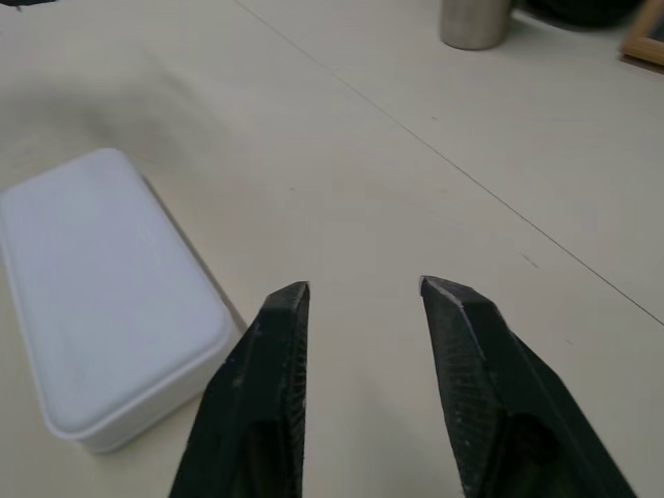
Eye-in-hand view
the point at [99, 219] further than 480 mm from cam No.
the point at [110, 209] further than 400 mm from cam No.
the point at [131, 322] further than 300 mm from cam No.
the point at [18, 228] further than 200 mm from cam Yes.
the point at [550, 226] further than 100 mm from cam Yes.
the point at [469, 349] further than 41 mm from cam Yes.
